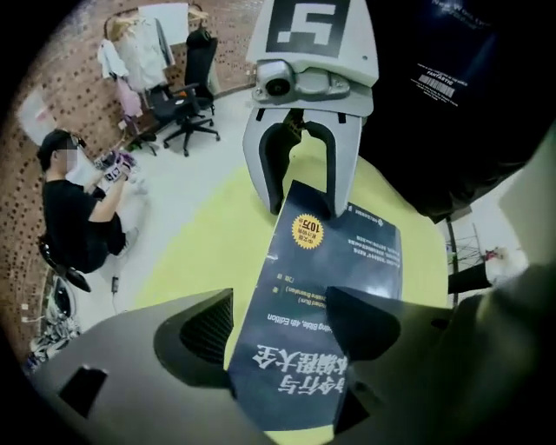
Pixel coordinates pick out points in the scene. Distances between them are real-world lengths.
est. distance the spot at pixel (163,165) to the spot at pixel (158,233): 1.08 m
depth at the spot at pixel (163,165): 1.40 m
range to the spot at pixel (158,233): 1.05 m
